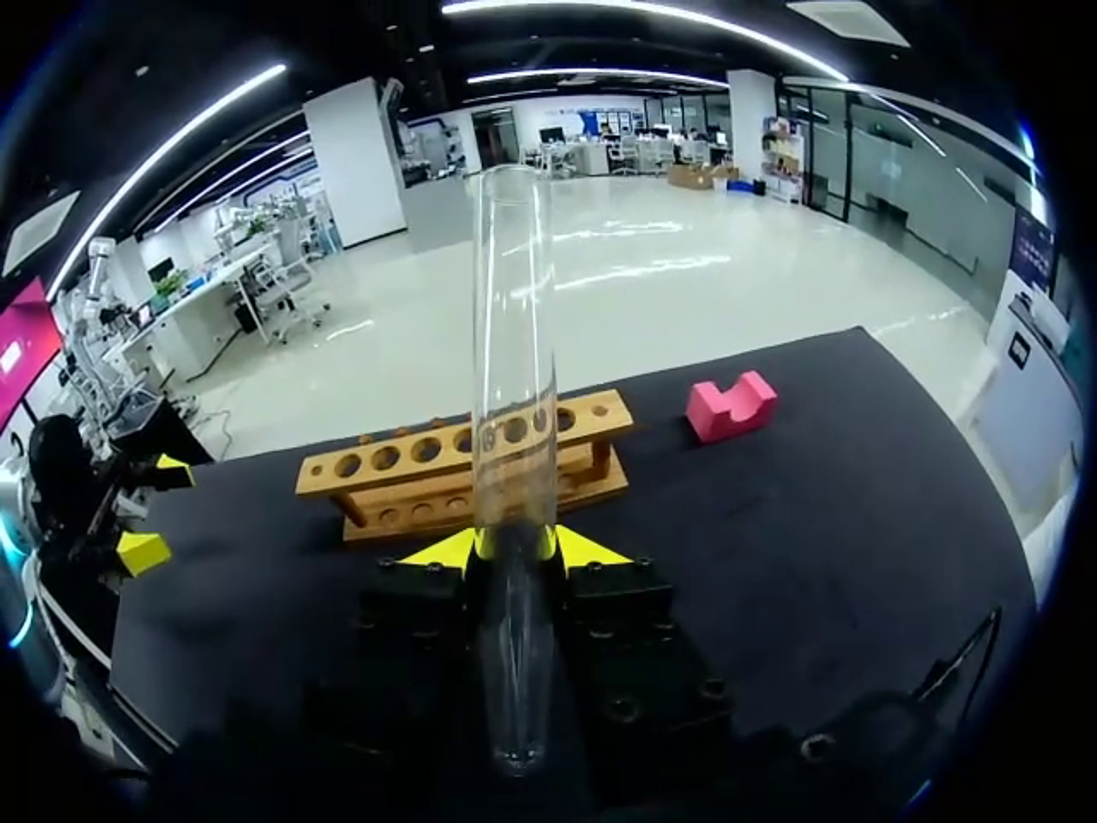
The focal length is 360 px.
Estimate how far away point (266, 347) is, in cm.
251.1
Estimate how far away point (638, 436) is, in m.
0.322
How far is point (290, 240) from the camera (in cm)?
240.0
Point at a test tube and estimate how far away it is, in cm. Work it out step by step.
Pixel: (511, 292)
Opposite edges: (473, 470), (556, 470)
Size in pixels = 556 − 473 = 83 px
True size ≈ 2.2 cm
Distance from the camera = focal length × true size ÷ size in pixels = 360 × 2.2 ÷ 83 = 9.5 cm
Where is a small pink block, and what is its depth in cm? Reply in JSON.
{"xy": [717, 415], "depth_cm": 28.1}
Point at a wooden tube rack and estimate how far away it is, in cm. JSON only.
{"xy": [364, 475], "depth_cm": 22.0}
